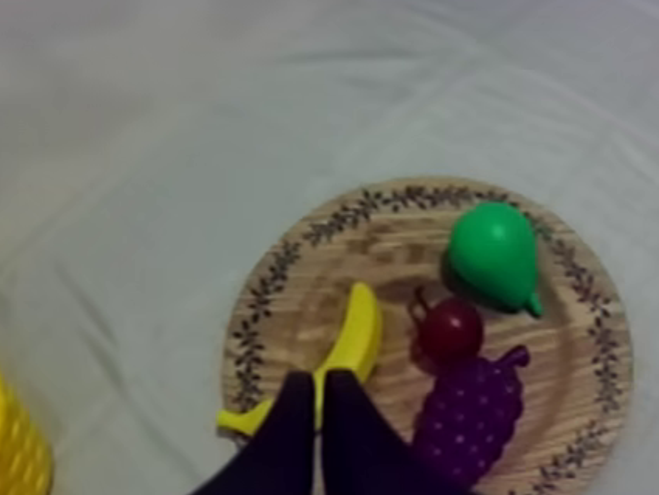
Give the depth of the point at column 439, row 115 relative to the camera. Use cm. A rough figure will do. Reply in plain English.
From the viewpoint of this photo, the point at column 439, row 115 is 61 centimeters away.

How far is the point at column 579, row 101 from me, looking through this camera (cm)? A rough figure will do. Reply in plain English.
The camera sees the point at column 579, row 101 at a depth of 59 centimeters.

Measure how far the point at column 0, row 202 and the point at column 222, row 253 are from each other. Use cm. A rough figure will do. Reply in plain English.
Between the point at column 0, row 202 and the point at column 222, row 253, the distance is 24 centimeters.

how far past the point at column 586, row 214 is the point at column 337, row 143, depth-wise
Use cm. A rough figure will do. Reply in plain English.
Along the optical axis, the point at column 337, row 143 is offset behind the point at column 586, row 214 by 9 centimeters.

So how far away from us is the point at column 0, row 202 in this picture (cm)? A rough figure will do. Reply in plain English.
The camera sees the point at column 0, row 202 at a depth of 54 centimeters.

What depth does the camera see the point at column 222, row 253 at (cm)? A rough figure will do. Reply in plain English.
The estimated depth of the point at column 222, row 253 from the camera is 55 centimeters.

